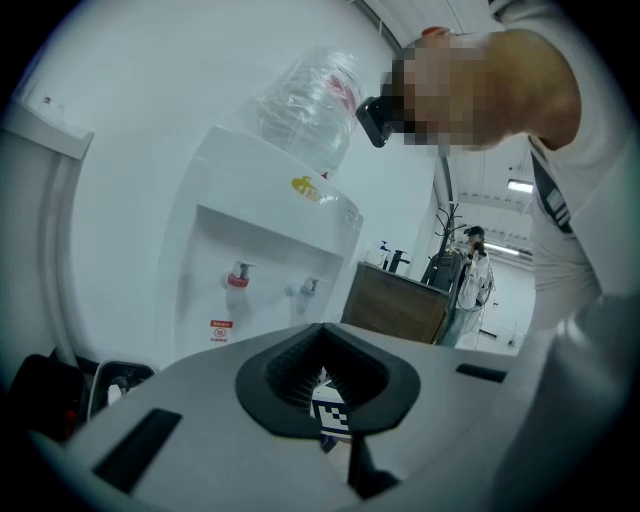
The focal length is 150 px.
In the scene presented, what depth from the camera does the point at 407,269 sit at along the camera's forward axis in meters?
1.510

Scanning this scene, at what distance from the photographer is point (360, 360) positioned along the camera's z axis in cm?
7.0

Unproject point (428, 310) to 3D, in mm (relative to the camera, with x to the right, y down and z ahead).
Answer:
(475, 251, 565)

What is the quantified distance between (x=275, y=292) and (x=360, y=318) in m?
0.718

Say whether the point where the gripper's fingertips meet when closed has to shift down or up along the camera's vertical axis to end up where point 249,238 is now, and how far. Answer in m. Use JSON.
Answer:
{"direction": "up", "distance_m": 0.076}

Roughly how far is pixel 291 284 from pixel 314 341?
0.178 m

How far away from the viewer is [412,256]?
1547 mm

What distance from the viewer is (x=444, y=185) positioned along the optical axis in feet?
7.554

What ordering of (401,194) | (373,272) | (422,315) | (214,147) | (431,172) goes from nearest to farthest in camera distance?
1. (214,147)
2. (422,315)
3. (373,272)
4. (401,194)
5. (431,172)

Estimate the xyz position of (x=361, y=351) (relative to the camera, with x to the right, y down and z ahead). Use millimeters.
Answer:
(21, 52, 70)

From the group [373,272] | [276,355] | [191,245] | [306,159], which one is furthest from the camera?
[373,272]

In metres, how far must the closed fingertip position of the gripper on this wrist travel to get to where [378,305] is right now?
0.739

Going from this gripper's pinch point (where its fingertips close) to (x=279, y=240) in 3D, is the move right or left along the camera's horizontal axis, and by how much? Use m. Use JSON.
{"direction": "left", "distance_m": 0.073}

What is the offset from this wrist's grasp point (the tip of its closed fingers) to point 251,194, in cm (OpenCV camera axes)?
(-9.1, -12.5, 5.4)

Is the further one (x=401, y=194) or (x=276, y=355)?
(x=401, y=194)

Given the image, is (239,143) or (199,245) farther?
(199,245)

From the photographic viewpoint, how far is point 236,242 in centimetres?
19.1

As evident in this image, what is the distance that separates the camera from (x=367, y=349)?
0.071m

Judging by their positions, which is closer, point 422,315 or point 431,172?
point 422,315

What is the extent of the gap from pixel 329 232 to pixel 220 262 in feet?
0.569

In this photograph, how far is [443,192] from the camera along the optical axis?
2.449 metres

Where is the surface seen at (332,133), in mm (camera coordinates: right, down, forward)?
(22, -244, 257)

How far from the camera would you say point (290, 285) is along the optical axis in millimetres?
264

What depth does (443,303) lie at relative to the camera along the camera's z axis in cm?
52.3

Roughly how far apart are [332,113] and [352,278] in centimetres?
78.6

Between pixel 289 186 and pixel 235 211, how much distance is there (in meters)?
0.078

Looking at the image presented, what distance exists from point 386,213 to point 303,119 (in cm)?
85.2
